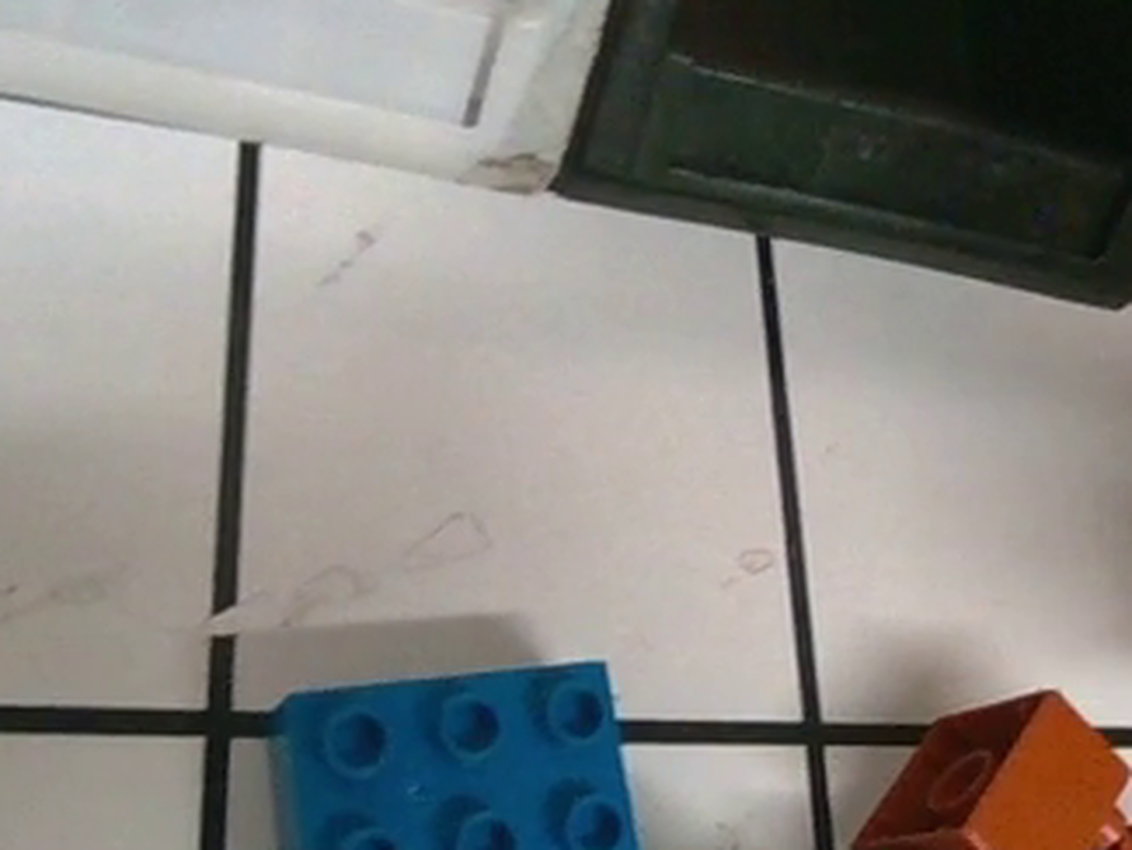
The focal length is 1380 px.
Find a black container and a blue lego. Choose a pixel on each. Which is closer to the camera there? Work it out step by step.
Black container: at (977, 36), depth: about 30.9 cm
Blue lego: at (468, 792), depth: about 18.9 cm
Depths: 18.9 < 30.9
Closer: blue lego
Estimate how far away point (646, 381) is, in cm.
24.9
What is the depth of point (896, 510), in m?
0.260
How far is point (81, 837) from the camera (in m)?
0.187
